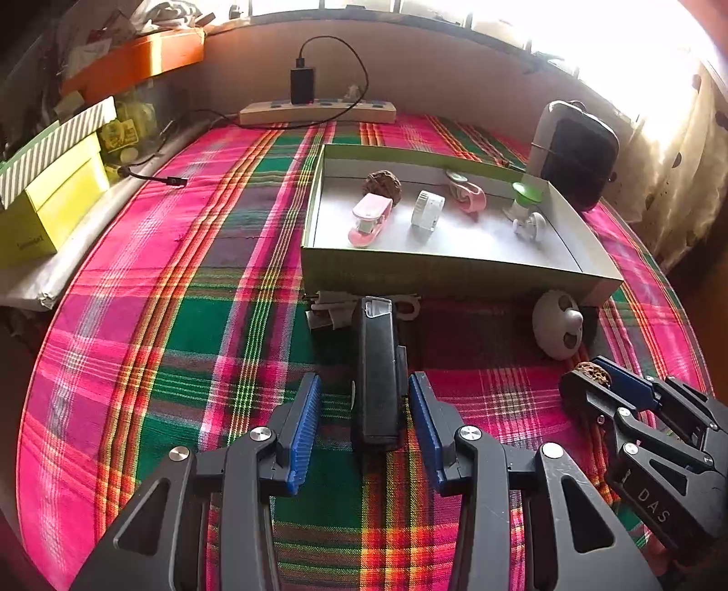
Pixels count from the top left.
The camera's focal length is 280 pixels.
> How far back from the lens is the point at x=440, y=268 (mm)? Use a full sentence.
The point at x=440, y=268 sits 143 millimetres from the camera.
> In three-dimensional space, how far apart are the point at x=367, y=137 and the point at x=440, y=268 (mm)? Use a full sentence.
A straight line from the point at x=367, y=137 to the point at x=440, y=268 would be 276 millimetres long.
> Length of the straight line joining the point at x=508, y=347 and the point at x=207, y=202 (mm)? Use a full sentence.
The direct distance between the point at x=508, y=347 and the point at x=207, y=202 works out to 266 millimetres.
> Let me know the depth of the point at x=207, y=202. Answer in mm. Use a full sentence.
Seen from the camera, the point at x=207, y=202 lies at a depth of 214 millimetres.
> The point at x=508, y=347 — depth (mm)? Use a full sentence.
Seen from the camera, the point at x=508, y=347 lies at a depth of 151 millimetres.
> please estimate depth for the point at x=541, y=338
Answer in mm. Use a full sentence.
The point at x=541, y=338 is at a depth of 147 millimetres.
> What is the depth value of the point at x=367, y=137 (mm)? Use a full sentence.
The estimated depth of the point at x=367, y=137 from the camera is 323 millimetres.
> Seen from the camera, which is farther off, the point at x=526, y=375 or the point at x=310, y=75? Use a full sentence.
For the point at x=526, y=375 versus the point at x=310, y=75, the deeper object is the point at x=310, y=75.
